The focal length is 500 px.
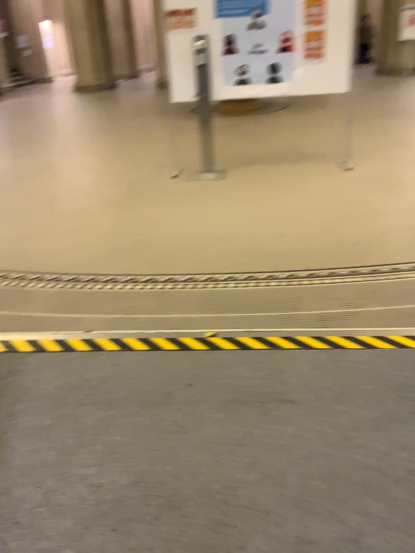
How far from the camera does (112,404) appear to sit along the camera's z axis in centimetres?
205

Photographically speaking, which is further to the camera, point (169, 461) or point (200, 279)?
point (200, 279)

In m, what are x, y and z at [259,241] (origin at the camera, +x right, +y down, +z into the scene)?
(0.36, -0.24, 3.52)

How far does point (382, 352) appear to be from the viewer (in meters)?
2.25

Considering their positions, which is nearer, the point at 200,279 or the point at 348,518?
the point at 348,518

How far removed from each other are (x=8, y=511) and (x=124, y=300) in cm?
139

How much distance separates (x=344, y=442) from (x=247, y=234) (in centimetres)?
209

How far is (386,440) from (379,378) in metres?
0.35

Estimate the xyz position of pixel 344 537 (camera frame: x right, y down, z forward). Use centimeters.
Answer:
(39, 74, 145)

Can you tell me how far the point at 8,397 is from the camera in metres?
2.12

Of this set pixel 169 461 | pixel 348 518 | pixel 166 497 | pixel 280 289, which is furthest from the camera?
pixel 280 289

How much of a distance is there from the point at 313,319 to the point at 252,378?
1.88ft

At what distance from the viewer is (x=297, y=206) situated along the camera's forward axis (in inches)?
165

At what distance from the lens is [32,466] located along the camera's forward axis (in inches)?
69.9

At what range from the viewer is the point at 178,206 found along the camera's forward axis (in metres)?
4.37

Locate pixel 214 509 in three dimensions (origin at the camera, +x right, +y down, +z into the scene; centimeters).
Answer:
(2, 72, 157)

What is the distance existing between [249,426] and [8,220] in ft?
10.4

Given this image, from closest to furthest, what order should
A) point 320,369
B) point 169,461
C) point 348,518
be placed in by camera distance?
point 348,518 < point 169,461 < point 320,369

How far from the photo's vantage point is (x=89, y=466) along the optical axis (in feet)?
5.78

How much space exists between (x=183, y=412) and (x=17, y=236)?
8.21 feet

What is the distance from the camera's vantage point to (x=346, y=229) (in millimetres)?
3628

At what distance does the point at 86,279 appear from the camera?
3.13 m

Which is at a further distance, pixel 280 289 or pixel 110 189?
pixel 110 189
